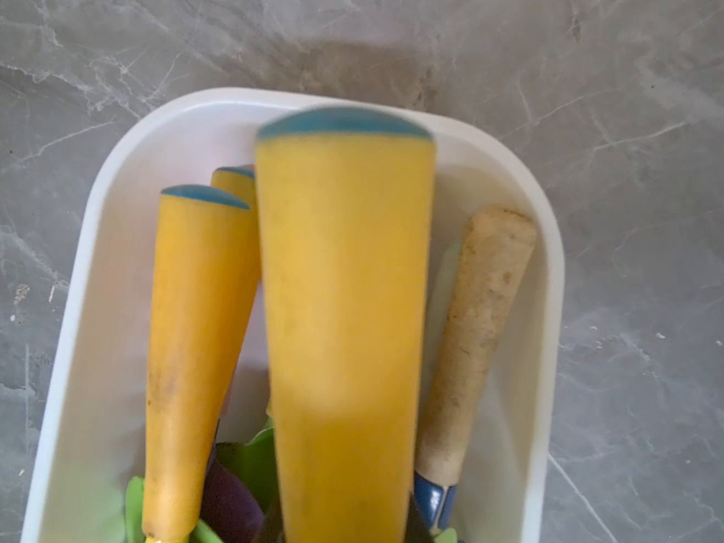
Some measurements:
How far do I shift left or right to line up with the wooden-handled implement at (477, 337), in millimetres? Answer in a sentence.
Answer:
I'd say 47 mm to the right.
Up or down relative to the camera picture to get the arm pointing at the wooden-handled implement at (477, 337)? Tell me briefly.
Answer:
Looks like up.
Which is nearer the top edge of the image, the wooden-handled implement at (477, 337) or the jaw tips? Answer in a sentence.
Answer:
The wooden-handled implement at (477, 337) is closer to the top edge than the jaw tips.
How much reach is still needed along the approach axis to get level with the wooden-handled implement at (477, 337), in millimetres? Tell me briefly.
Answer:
42 mm forward.
